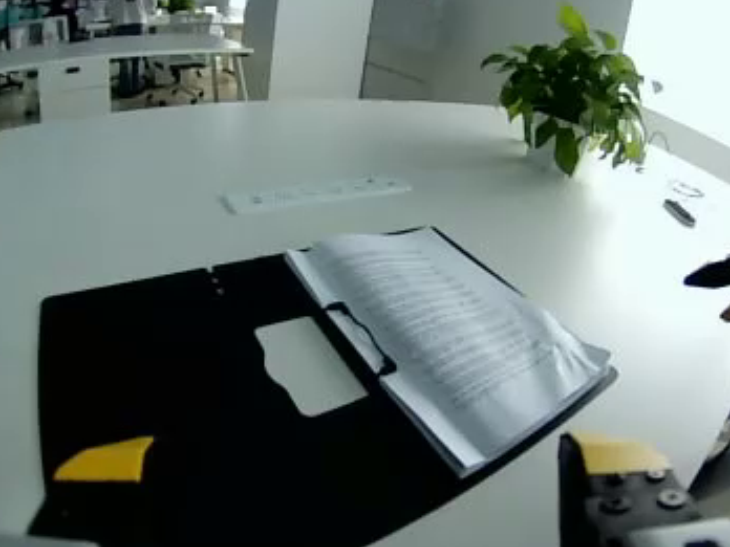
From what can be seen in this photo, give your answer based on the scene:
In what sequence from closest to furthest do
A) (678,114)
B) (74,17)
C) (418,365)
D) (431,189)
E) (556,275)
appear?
(418,365)
(556,275)
(431,189)
(678,114)
(74,17)

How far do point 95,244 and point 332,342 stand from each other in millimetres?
308

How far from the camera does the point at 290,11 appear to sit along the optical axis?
2.471 m

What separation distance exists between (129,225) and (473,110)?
3.991 ft

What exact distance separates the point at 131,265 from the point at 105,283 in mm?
41

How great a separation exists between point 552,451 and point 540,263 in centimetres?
30.8

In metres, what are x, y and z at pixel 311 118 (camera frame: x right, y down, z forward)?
(-0.126, -0.363, 0.990)

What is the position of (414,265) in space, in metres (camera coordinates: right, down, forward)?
(0.055, -0.009, 0.493)

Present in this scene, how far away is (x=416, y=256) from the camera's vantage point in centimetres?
51.5

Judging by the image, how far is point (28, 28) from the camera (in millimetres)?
3312

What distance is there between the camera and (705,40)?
62.69 inches

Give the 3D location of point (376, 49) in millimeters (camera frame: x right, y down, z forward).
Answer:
(108, -2011, 3618)

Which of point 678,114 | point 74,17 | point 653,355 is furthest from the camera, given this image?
point 74,17

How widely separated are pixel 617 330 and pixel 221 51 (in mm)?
2400

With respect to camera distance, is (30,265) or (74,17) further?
(74,17)

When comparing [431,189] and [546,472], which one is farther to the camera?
[431,189]

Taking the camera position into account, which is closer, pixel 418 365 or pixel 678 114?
pixel 418 365

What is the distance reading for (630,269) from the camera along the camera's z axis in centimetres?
58.6

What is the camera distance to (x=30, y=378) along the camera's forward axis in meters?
0.281

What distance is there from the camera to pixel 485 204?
2.292 feet

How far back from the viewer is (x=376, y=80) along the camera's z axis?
3745 millimetres

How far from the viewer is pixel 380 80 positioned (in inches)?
145.23

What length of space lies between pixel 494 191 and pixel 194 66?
149.84 inches
